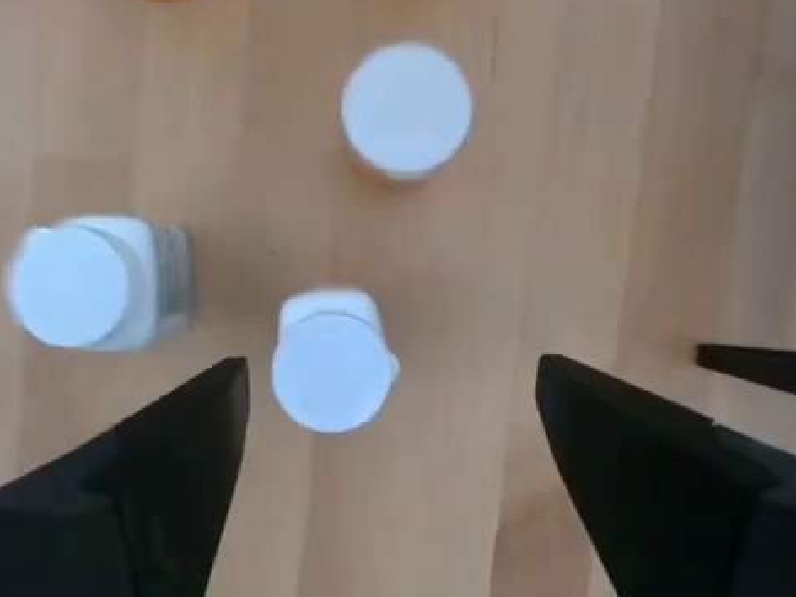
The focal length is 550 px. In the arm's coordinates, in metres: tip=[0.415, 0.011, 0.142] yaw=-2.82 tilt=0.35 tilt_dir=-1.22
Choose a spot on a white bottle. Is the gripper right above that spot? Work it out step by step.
White bottle: pixel (102, 267)
Going straight down, the gripper lands at: (381, 350)
Gap right in the image ≈ -0.088 m
Gap up in the image ≈ 0.026 m
Image right, in the arm's axes = (cos(yaw), sin(yaw)) = (cos(-2.82), sin(-2.82)) = (-0.949, -0.316)
Image up, in the arm's axes = (-sin(yaw), cos(yaw)) = (0.316, -0.949)
Move = gap right * image right + gap up * image up = -0.088 * (-0.949, -0.316) + 0.026 * (0.316, -0.949) = (0.092, 0.003) m
Target = tip + move = (0.415, 0.011) + (0.092, 0.003) = (0.507, 0.014) m
Distance to move = sqrt(0.092^2 + 0.003^2) = 0.092 m
Lined up (within 0.02 m)? 0.092 >= 0.02, so no
